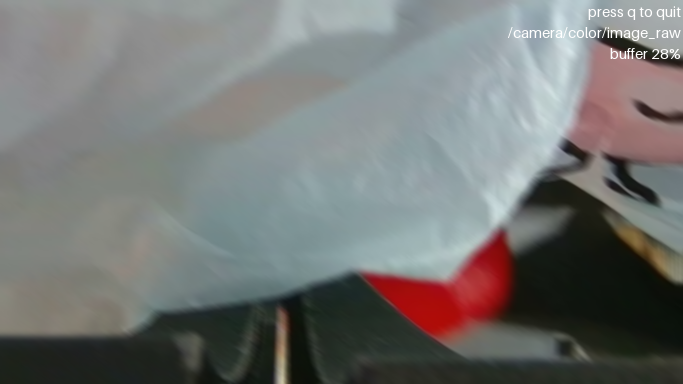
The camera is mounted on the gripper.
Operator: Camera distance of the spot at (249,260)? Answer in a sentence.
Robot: The distance between the lens and the spot at (249,260) is 3.7 in.
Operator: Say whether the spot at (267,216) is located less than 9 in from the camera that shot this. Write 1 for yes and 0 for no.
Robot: 1
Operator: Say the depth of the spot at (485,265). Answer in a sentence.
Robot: The depth at the spot at (485,265) is 11.1 in.
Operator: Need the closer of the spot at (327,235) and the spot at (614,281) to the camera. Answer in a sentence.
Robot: Between the spot at (327,235) and the spot at (614,281), the lens is nearest to the spot at (327,235).
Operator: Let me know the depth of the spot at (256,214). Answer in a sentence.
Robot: Along the camera's viewing axis, the spot at (256,214) is 3.7 in out.
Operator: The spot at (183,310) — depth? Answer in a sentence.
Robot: In camera coordinates, the spot at (183,310) has a depth of 3.4 in.
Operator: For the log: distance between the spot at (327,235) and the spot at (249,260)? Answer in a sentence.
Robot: The distance from the spot at (327,235) to the spot at (249,260) is 0.4 in.
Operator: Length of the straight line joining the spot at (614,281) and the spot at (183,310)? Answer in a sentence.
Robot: Measured in 3D, the distance from the spot at (614,281) to the spot at (183,310) is 9.2 in.
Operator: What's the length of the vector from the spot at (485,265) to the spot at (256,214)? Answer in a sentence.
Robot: As the crow flies, the spot at (485,265) to the spot at (256,214) is 8.0 in.
